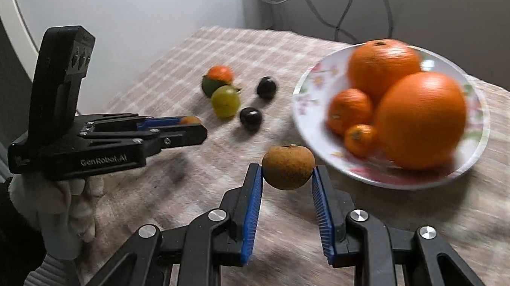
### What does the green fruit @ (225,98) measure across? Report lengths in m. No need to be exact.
0.03

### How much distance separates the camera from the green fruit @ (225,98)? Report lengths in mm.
244

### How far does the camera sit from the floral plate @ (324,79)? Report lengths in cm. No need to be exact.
23

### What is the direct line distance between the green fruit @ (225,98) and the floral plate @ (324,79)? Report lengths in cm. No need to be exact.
11

